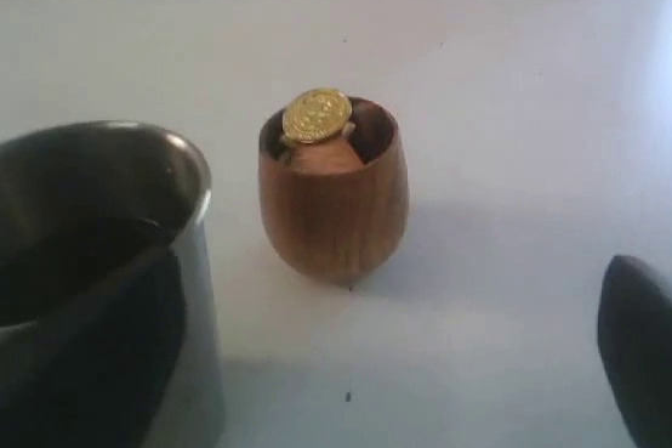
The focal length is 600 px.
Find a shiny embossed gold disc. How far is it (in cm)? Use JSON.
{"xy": [319, 114], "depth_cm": 28.9}
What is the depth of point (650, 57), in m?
0.509
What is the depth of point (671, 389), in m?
0.086
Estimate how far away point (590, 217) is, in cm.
34.7
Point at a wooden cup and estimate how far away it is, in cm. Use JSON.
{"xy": [332, 226], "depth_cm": 26.1}
